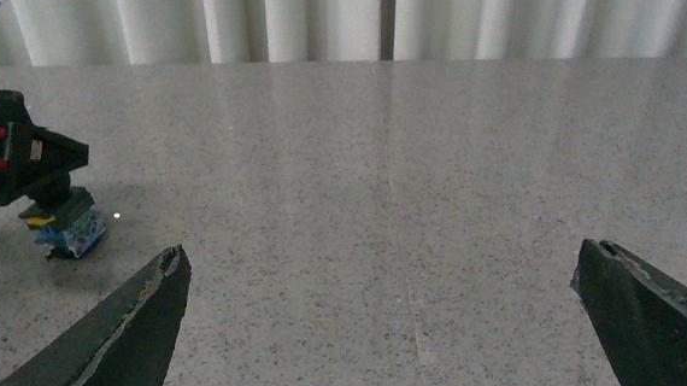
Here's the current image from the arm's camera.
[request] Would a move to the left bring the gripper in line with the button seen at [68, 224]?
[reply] Yes.
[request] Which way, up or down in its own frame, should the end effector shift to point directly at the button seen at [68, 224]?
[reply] Down.
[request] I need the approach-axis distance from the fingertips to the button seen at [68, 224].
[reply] 16.6cm.
